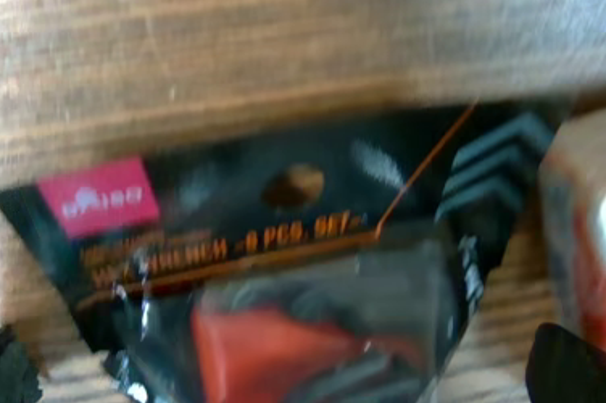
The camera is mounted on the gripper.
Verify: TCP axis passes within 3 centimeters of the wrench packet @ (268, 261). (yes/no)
yes
